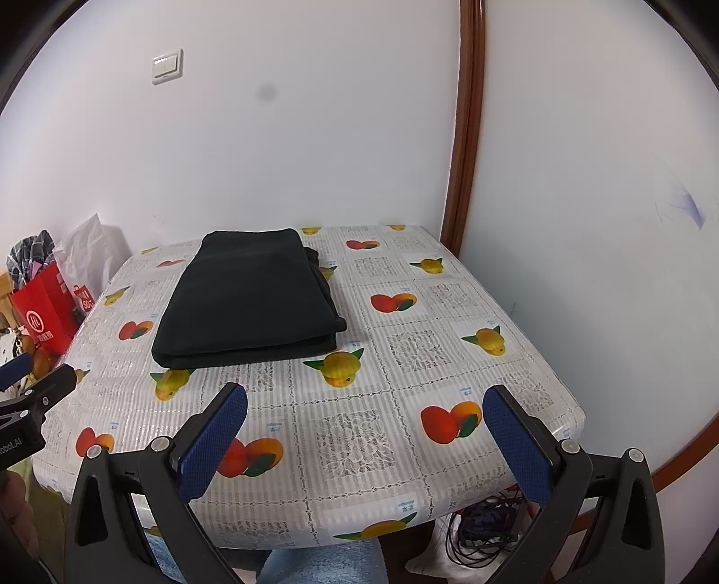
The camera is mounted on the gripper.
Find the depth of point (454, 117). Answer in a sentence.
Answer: In this image, the depth of point (454, 117) is roughly 64.8 centimetres.
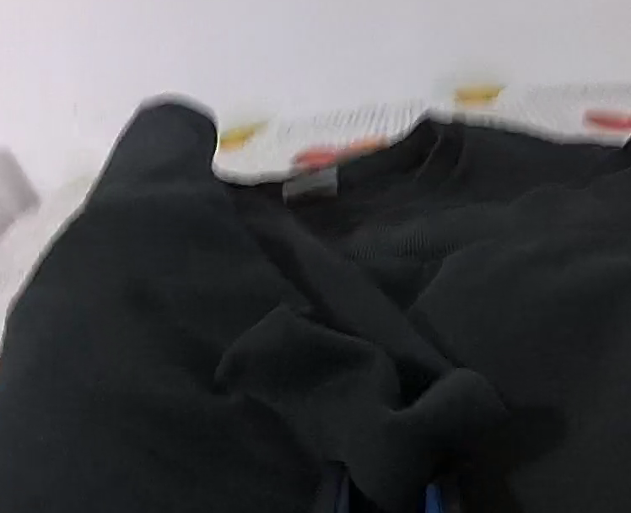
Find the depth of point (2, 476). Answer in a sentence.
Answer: In this image, the depth of point (2, 476) is roughly 13.3 centimetres.
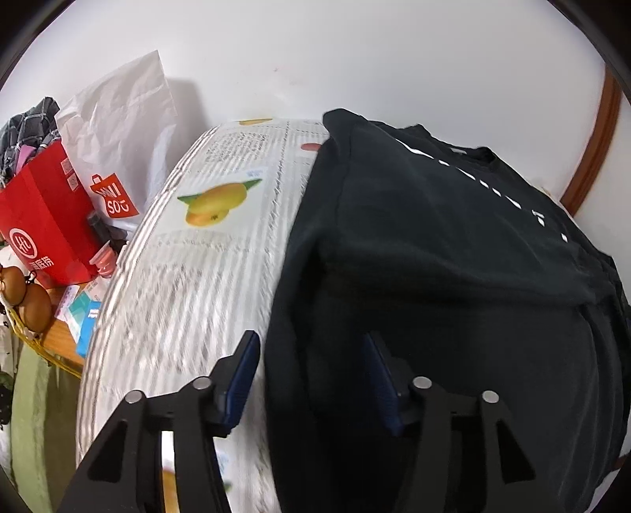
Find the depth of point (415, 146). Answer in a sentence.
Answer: In this image, the depth of point (415, 146) is roughly 29.7 centimetres.
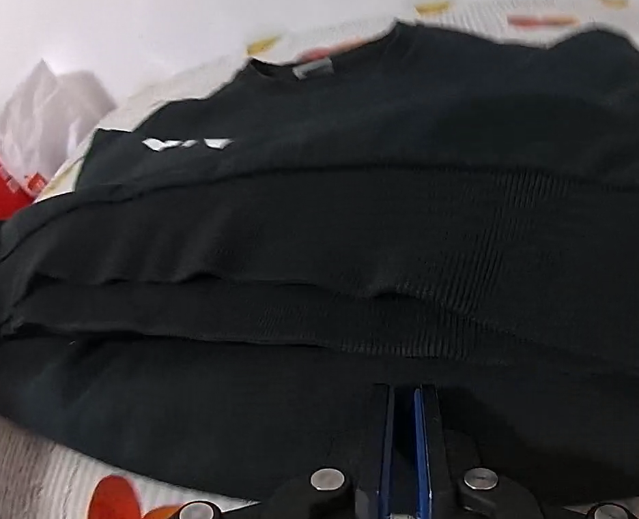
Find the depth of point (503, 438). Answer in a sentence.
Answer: In this image, the depth of point (503, 438) is roughly 9.3 centimetres.
